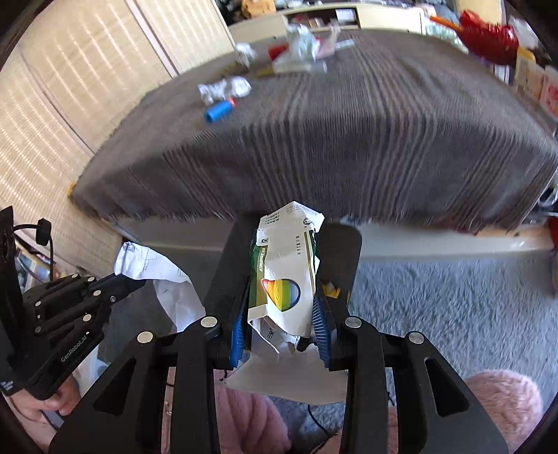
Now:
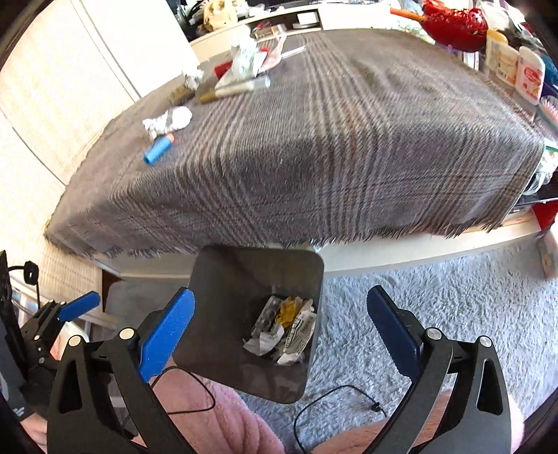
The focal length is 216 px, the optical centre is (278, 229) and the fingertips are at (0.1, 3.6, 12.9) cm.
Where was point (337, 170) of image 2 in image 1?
[390, 145]
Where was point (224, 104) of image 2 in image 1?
[283, 80]
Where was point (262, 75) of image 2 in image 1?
[319, 60]
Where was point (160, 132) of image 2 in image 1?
[218, 98]
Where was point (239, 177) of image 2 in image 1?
[304, 140]
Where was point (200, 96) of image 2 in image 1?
[257, 71]
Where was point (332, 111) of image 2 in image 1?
[387, 97]
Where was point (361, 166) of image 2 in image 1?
[410, 145]
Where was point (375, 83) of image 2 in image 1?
[421, 80]
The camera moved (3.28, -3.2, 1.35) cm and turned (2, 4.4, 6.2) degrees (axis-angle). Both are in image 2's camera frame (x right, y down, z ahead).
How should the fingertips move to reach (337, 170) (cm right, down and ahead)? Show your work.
Match in image 1: (390, 145)
Lens distortion: too large to triangulate
Estimated depth ≈ 16.0 cm
Right of the camera ≈ 4.6 cm
Down from the camera ≈ -4.7 cm
From the fingertips = (right, down, depth) − fingertips = (4.6, -4.7, 16.0) − (0.1, 3.6, 12.9) = (4.5, -8.3, 3.1) cm
Between the fingers? no
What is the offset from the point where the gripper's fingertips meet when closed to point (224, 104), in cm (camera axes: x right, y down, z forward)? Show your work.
Match in image 1: (283, 80)
Lens distortion: too large to triangulate
Estimated depth ≈ 21.5 cm
Right of the camera ≈ -6.3 cm
Down from the camera ≈ -14.6 cm
From the fingertips = (right, down, depth) − fingertips = (-6.3, -14.6, 21.5) − (0.1, 3.6, 12.9) = (-6.4, -18.2, 8.6) cm
Between the fingers? no
